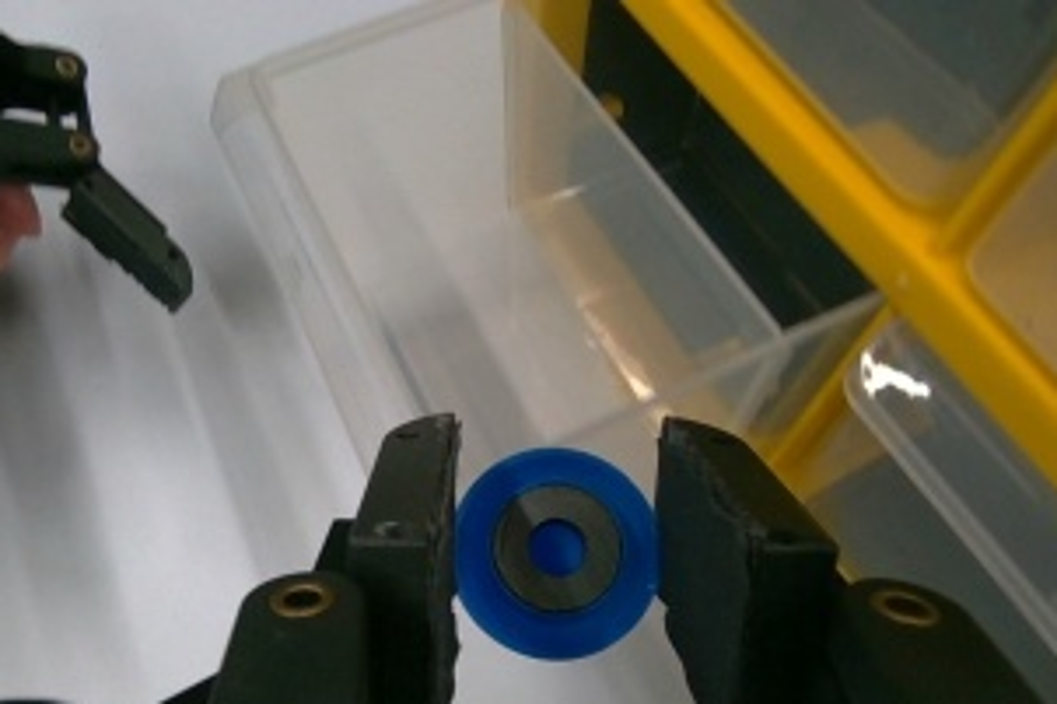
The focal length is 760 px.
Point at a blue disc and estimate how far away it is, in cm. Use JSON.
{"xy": [558, 534], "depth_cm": 8.8}
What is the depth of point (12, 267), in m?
0.280
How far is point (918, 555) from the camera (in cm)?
17.4
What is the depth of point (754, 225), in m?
0.262
